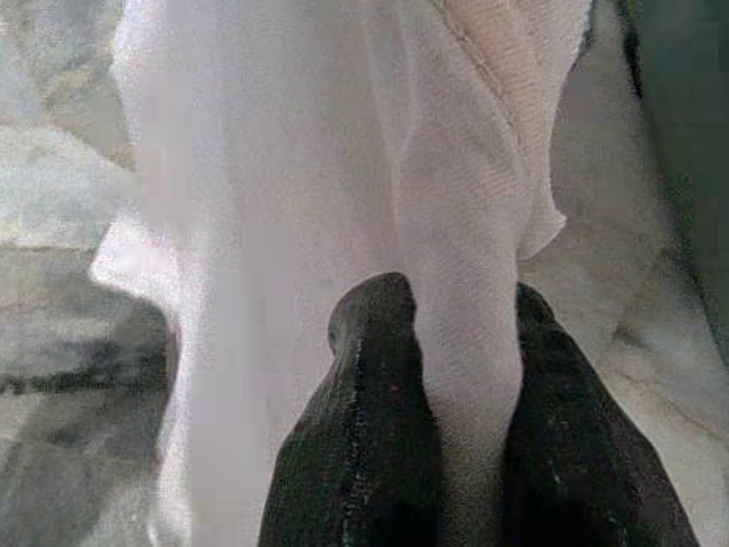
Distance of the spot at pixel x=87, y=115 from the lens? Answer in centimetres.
76.3
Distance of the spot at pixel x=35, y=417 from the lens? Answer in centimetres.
62.7
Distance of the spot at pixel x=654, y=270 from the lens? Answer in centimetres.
86.3
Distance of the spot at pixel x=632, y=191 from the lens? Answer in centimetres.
89.9
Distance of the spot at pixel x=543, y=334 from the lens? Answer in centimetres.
6.8
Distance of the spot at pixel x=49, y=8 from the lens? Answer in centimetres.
80.3
